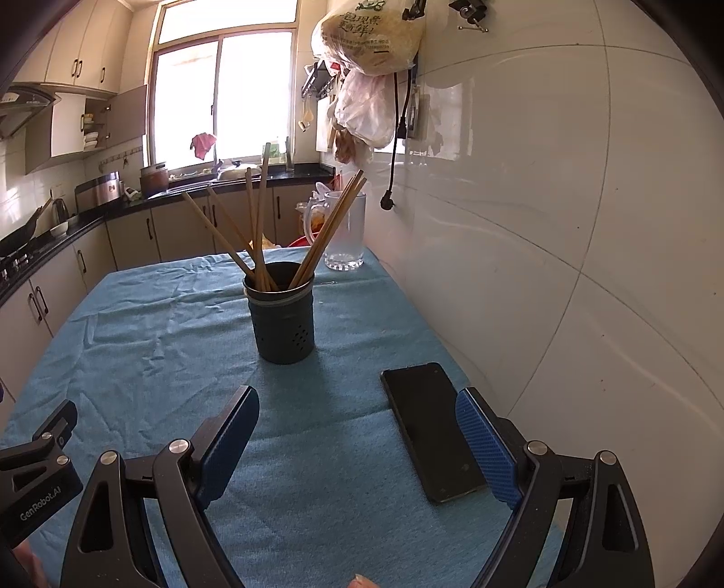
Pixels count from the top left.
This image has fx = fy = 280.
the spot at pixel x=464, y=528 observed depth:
16.4 centimeters.
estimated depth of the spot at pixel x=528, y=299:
34.1 centimeters.
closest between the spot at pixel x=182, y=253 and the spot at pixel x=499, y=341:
The spot at pixel x=499, y=341.
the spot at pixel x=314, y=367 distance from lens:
32.4 centimeters.
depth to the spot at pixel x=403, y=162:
64.1 centimeters.
